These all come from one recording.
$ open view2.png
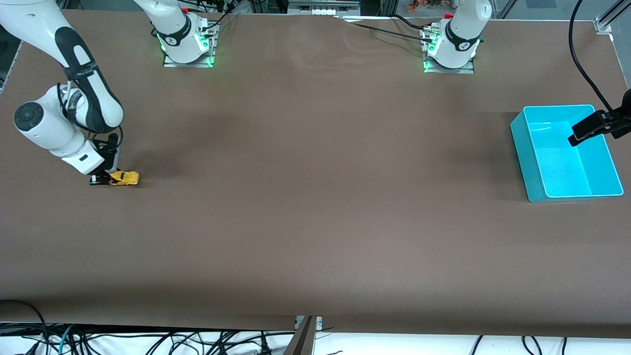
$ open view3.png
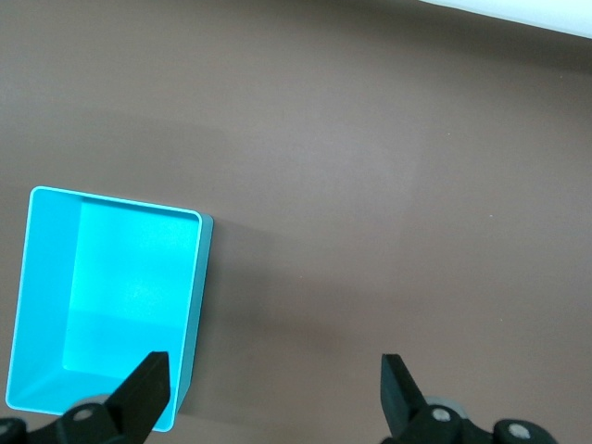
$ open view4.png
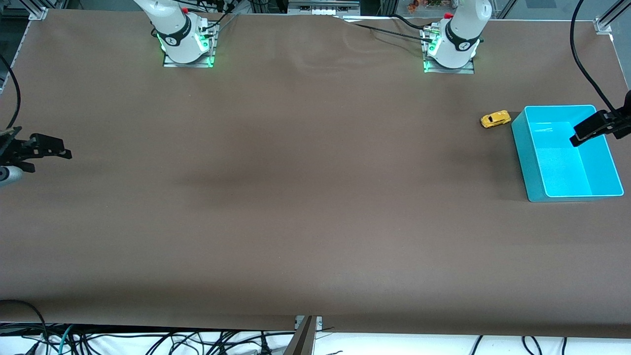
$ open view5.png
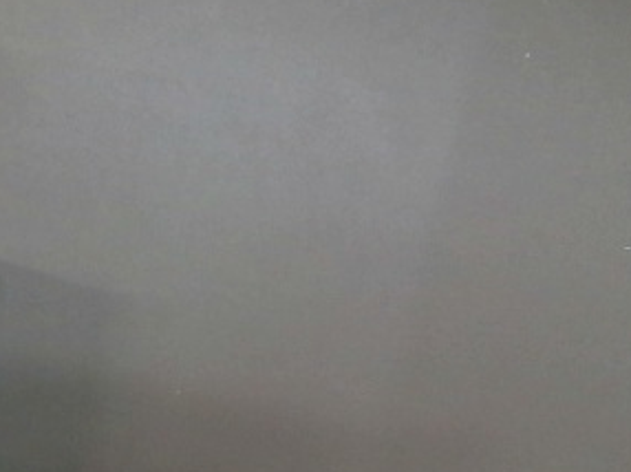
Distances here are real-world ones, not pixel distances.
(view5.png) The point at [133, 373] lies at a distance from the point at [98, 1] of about 26.2 centimeters.
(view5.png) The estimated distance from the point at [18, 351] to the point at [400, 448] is 28.0 centimeters.
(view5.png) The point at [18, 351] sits 57.8 centimeters from the camera.
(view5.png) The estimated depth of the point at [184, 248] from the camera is 59.6 centimeters.
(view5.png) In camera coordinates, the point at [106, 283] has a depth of 58.7 centimeters.
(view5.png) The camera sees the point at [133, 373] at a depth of 59.1 centimeters.
